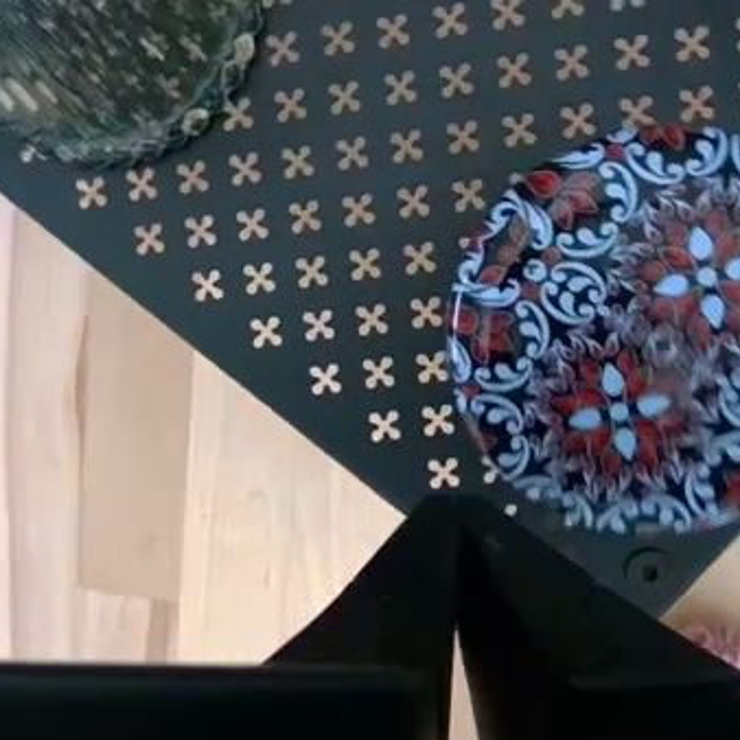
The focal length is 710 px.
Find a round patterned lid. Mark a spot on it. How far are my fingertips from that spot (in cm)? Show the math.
Where the fingertips would meet: pixel (448, 525), depth ~ 11.0 cm
Round patterned lid: pixel (662, 325), depth ~ 10.3 cm
Forward = object depth - fingertip depth = 10.3 - 11.0 = -0.7 cm
Right of the fingertips ~ 3.1 cm
Down from the fingertips ~ -3.0 cm
Total distance = sqrt(forward**2 + right**2 + down**2) = sqrt((-0.7)**2 + 3.1**2 + (-3.0)**2) = 4.4 cm
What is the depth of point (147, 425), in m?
0.302
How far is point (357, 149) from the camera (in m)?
0.144
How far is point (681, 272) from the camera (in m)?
0.102
